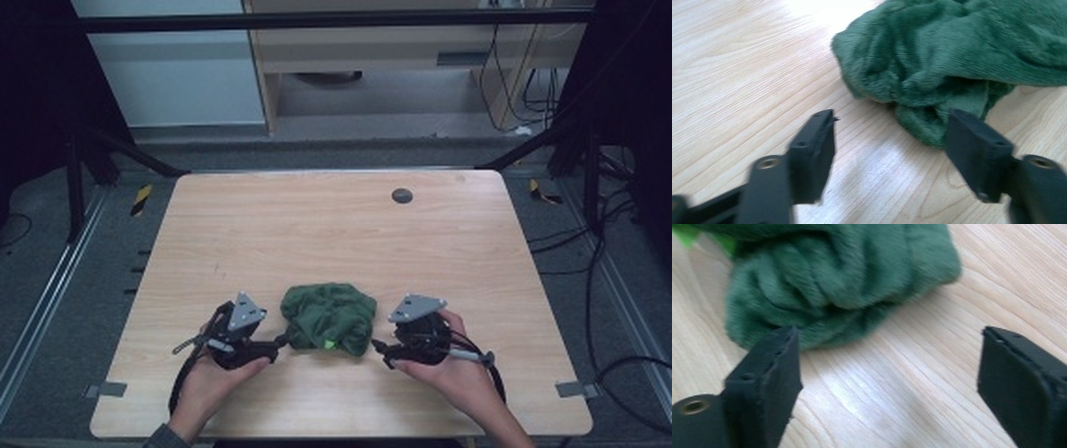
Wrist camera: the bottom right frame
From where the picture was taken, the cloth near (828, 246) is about 11.5 cm away.
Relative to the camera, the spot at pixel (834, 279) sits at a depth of 11.4 cm.
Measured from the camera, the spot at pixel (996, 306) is 17.2 cm away.
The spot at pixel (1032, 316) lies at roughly 17.1 cm from the camera.
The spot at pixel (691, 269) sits 16.3 cm from the camera.
